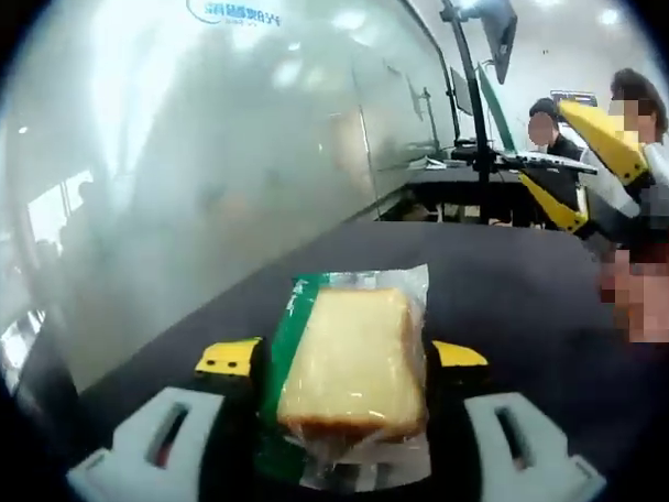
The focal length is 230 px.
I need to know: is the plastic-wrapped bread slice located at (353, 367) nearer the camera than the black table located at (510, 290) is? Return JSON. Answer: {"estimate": true}
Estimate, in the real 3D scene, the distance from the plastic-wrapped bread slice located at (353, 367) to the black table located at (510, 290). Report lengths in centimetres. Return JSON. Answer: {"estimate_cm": 22.5}
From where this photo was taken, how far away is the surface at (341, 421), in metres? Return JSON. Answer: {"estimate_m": 0.069}
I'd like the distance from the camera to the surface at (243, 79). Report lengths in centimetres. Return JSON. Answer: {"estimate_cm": 31.6}
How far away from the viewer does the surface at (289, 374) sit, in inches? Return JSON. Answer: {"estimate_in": 3.5}
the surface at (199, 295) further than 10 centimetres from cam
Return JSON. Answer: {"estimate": true}
